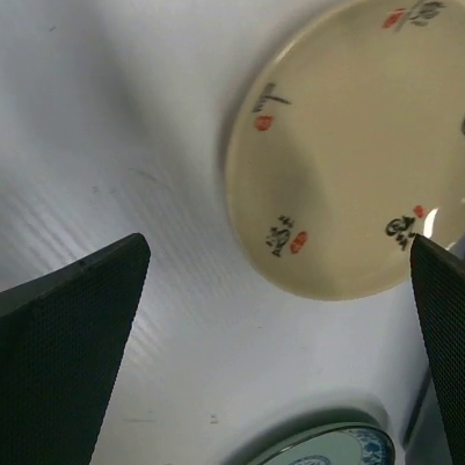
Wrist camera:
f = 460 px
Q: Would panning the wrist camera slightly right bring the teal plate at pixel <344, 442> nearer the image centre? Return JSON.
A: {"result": "yes"}
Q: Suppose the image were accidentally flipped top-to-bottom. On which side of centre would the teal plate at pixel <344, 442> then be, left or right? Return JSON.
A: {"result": "right"}
